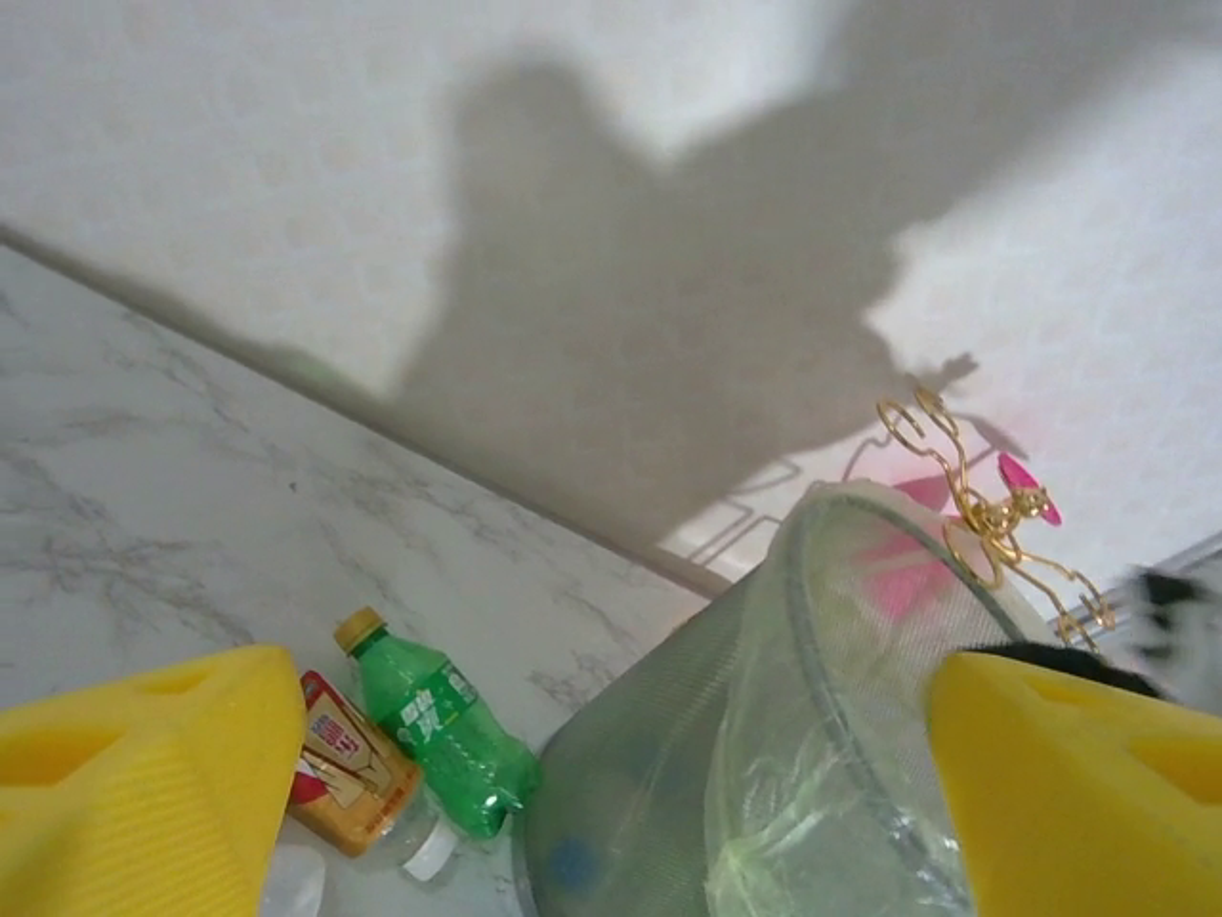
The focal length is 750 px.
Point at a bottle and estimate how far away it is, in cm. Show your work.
Pixel: (482, 772)
Opposite edges: (347, 622), (510, 809)
Apparent size = √((510 - 347)² + (809 - 622)²) = 248 px
Physical size ≈ 15.4 cm
Distance = focal length × physical size / apparent size = 750 × 15.4 / 248 = 46.6 cm
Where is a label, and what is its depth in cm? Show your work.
Pixel: (443, 696)
Opposite edges: (414, 692), (448, 726)
Apparent size = √((448 - 414)² + (726 - 692)²) = 48 px
Physical size ≈ 2.9 cm
Distance = focal length × physical size / apparent size = 750 × 2.9 / 48 = 45.3 cm
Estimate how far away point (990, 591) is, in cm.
49.0
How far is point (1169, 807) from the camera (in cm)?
6.0
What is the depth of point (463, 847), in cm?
46.9
